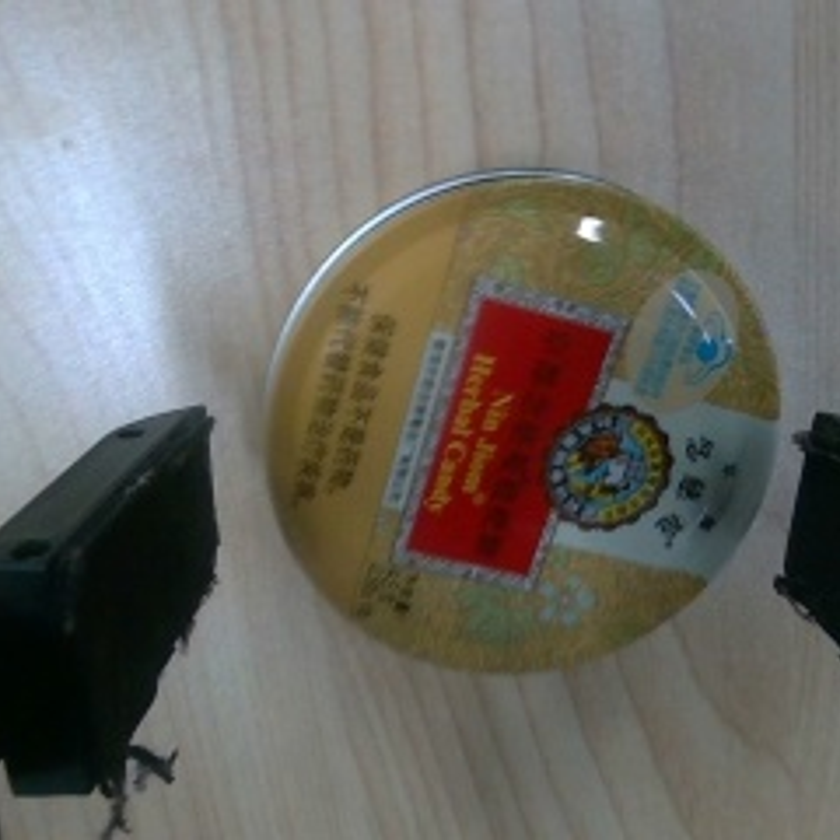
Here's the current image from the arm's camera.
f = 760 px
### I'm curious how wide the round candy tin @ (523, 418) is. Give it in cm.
That'd be about 6.9 cm.

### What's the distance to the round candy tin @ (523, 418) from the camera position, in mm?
101 mm or so.

